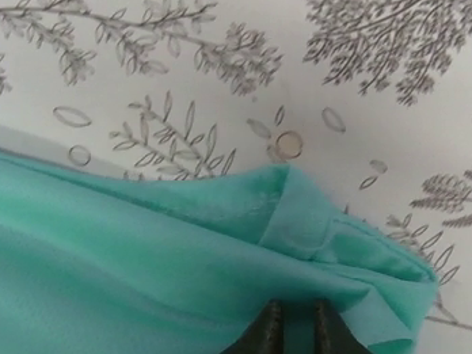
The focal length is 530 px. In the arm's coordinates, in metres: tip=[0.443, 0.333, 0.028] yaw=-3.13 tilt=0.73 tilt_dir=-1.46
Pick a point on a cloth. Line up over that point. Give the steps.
Cloth: pixel (29, 278)
Spot straight below the gripper: (298, 308)
Offset right in the image ≈ -0.078 m
Offset up in the image ≈ 0.007 m
Image right, in the arm's axes = (cos(yaw), sin(yaw)) = (cos(-3.13), sin(-3.13)) = (-1.000, -0.012)
Image up, in the arm's axes = (-sin(yaw), cos(yaw)) = (0.012, -1.000)
Move = offset right × image right + offset up × image up = -0.078 × (-1.000, -0.012) + 0.007 × (0.012, -1.000) = (0.078, -0.006) m
Goal = tip + move = (0.443, 0.333) + (0.078, -0.006) = (0.521, 0.327) m
Distance to move = √(0.078² + (-0.006)²) = 0.078 m
Lined up before the move (within 0.02 m)? 0.078 ≥ 0.02, so no
